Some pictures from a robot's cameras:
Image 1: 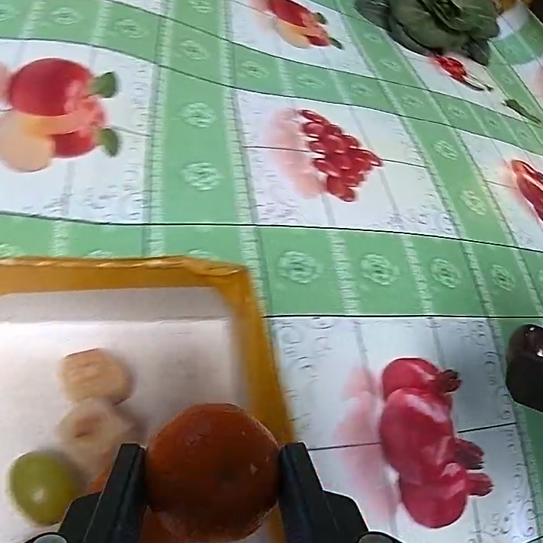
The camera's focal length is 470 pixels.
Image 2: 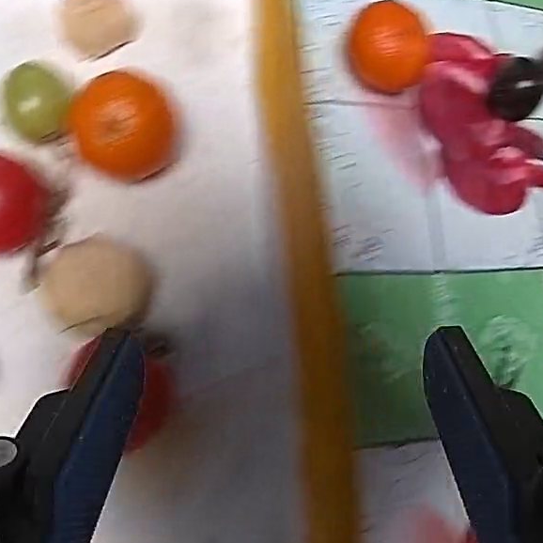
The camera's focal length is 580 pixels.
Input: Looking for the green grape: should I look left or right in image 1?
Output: left
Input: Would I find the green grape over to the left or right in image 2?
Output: left
